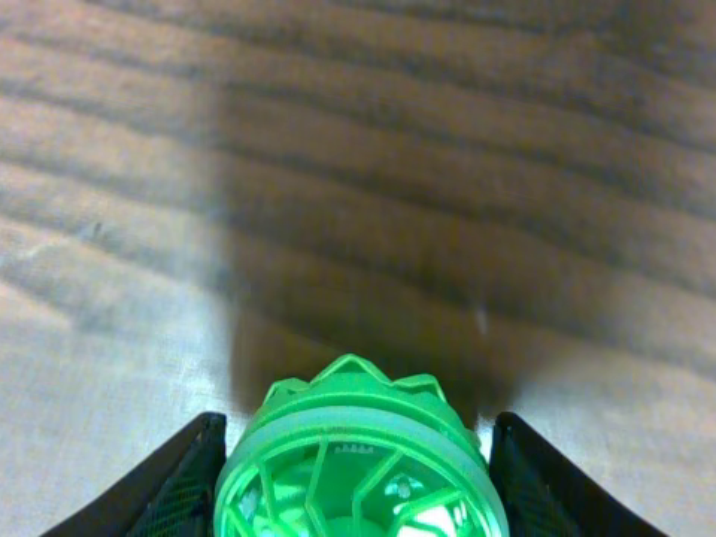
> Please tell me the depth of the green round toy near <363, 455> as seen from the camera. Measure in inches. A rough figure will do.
Estimated at 3 inches.
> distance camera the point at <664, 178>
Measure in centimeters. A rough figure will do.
I'd estimate 9 centimeters.
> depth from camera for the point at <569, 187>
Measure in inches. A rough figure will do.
I'd estimate 3 inches.
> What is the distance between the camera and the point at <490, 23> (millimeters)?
Estimated at 80 millimeters.
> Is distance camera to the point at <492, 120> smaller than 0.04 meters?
no
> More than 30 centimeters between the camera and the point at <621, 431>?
no
